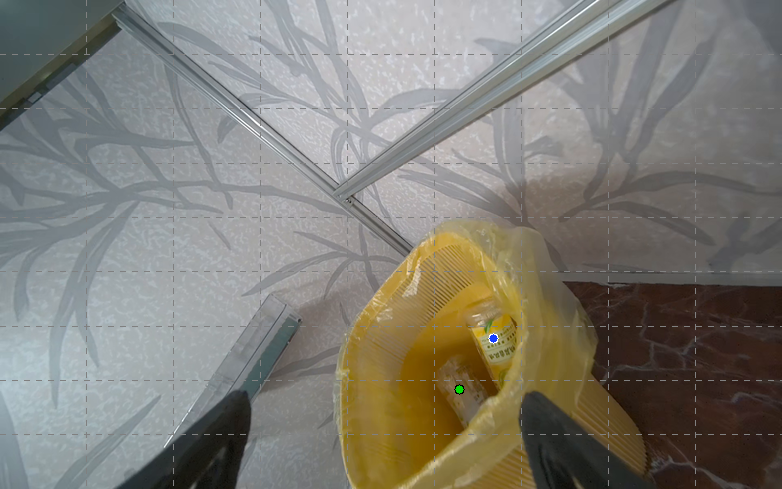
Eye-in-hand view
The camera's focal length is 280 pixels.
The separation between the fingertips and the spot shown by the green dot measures 13.7 in.
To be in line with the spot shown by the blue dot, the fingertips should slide 6.0 in right.
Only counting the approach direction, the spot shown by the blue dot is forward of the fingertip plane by 8.2 in.
